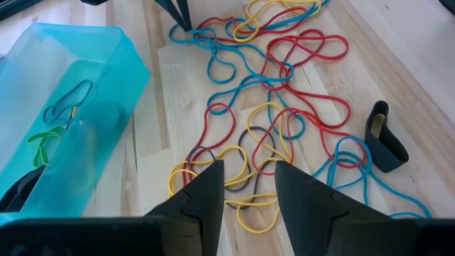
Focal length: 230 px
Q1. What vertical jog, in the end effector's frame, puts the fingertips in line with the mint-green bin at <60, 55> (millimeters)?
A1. Move the gripper 43 millimeters up.

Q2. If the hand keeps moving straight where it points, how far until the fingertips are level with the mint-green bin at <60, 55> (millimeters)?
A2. About 283 millimeters, forward only.

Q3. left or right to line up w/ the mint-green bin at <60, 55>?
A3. Left!

